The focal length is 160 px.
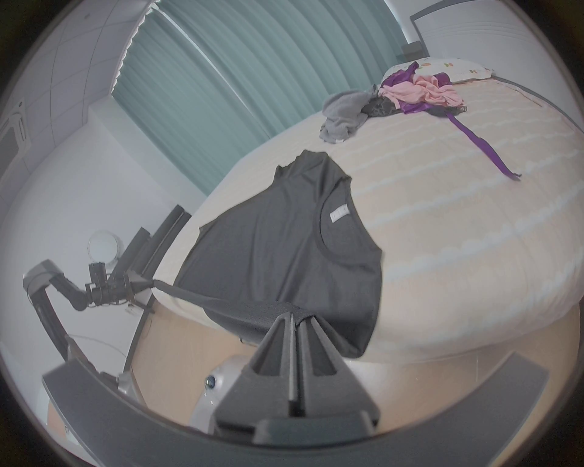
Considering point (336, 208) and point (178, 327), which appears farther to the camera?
point (178, 327)

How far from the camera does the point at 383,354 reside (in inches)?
4.91

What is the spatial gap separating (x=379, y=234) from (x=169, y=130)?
9.111 ft

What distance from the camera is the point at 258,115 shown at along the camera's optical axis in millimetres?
1459

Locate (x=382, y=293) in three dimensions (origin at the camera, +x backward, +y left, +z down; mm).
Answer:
(-142, -93, 61)

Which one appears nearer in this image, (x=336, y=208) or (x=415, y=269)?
(x=415, y=269)

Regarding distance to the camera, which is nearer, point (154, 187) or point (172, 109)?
point (172, 109)

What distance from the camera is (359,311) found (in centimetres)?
14.3

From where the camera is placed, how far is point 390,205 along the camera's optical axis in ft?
0.657

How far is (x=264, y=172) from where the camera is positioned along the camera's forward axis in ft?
2.096

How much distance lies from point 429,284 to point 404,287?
0.083 ft

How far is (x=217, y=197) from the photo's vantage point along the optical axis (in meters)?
0.892

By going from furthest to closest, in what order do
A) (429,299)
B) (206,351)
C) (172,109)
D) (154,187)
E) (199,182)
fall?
(199,182), (154,187), (172,109), (206,351), (429,299)

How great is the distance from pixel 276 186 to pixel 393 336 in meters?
0.425

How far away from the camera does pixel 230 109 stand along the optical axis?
1.441 m

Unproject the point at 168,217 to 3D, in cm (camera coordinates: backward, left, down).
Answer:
(-194.2, 181.0, -23.7)

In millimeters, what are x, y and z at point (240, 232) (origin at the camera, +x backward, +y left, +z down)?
(-399, 134, -2)

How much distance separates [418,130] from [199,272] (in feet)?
2.188

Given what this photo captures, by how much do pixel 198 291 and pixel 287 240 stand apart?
265mm

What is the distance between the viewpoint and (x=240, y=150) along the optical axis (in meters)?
1.840

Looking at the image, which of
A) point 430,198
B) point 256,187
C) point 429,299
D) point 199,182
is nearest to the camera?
point 429,299

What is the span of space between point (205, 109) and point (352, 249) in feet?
7.442

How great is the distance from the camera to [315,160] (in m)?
0.404
